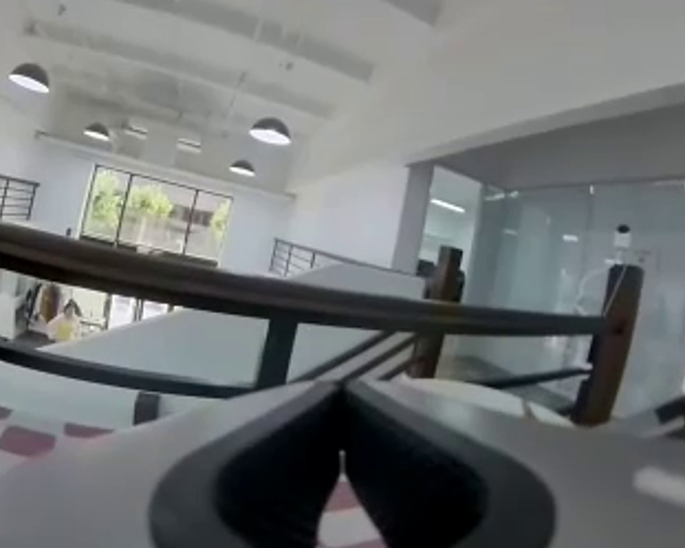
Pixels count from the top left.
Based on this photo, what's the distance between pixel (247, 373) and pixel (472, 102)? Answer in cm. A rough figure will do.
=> My estimate is 261 cm.
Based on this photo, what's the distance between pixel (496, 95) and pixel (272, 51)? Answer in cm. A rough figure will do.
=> My estimate is 290 cm.
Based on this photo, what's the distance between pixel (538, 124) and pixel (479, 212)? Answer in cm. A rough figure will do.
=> My estimate is 241 cm.
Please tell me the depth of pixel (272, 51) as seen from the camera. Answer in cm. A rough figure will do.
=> Depth: 354 cm.
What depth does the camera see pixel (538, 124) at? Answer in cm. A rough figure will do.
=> Maybe 190 cm.
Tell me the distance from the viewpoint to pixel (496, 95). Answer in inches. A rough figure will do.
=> About 84 in.
